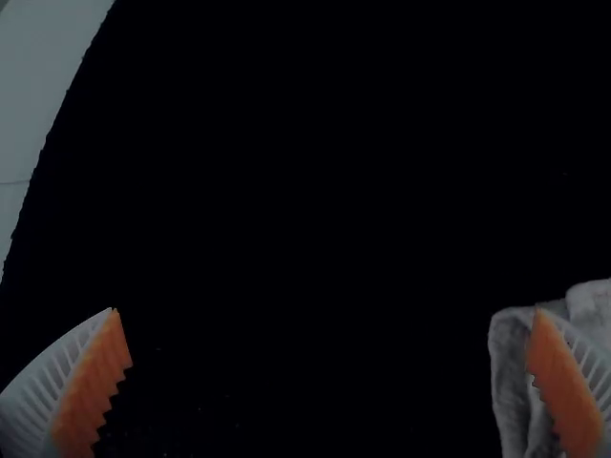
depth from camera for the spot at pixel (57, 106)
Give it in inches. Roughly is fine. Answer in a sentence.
The spot at pixel (57, 106) lies at roughly 13 inches from the camera.
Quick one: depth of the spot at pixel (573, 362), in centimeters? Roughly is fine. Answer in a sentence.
The distance from the camera to the spot at pixel (573, 362) is 10 centimeters.
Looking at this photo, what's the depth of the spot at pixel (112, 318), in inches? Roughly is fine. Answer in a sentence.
In this image, the depth of the spot at pixel (112, 318) is roughly 5 inches.
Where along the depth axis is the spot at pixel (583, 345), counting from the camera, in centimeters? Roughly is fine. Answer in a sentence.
From the viewpoint of this photo, the spot at pixel (583, 345) is 10 centimeters away.
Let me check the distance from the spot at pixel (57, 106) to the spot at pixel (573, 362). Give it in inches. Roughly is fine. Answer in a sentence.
The distance separating the spot at pixel (57, 106) and the spot at pixel (573, 362) is roughly 15 inches.
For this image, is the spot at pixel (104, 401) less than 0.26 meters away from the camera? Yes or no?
Yes
